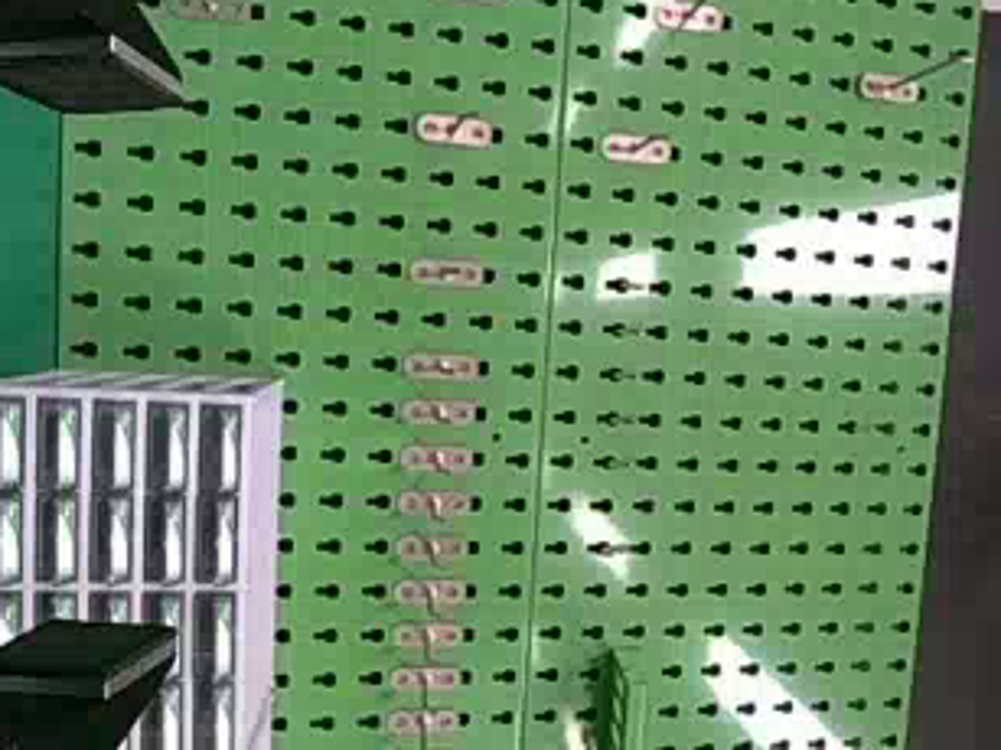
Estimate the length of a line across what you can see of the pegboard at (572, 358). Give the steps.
Actual size: about 97.8 cm
Edges: (66, 358), (943, 358)
Size in the image = 943 - 66 = 877 px
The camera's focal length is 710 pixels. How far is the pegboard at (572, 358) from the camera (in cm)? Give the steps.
Depth = focal length * actual size / size in the image = 710 * 97.8 / 877 = 79.2 cm
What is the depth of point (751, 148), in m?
0.79
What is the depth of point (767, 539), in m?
0.83
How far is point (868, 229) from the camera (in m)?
0.82
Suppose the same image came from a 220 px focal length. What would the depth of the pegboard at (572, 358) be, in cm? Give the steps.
Depth = focal length * actual size / size in the image = 220 * 97.8 / 877 = 24.5 cm
